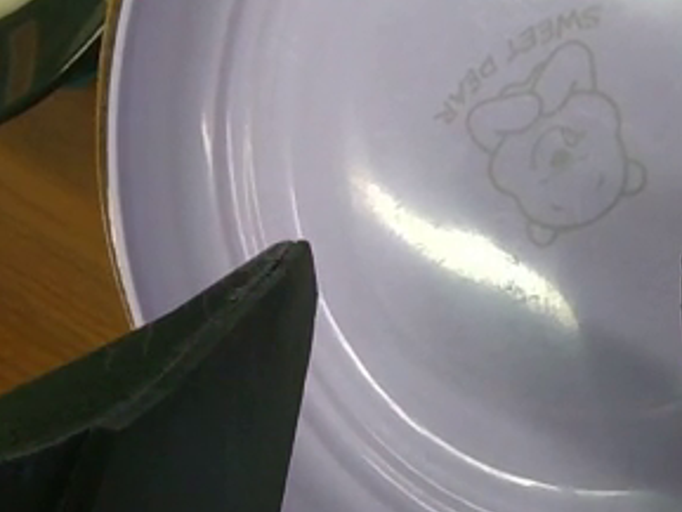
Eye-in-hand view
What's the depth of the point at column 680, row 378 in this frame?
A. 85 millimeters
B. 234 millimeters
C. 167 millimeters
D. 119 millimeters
C

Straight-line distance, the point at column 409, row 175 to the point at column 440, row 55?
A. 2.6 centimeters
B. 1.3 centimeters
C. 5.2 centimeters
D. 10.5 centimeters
A

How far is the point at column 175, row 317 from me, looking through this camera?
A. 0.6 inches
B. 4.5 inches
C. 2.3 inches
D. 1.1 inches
B

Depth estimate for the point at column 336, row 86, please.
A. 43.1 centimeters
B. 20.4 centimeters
B

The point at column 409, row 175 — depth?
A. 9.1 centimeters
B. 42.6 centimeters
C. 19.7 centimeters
C

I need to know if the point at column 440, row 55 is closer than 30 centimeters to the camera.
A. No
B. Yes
B

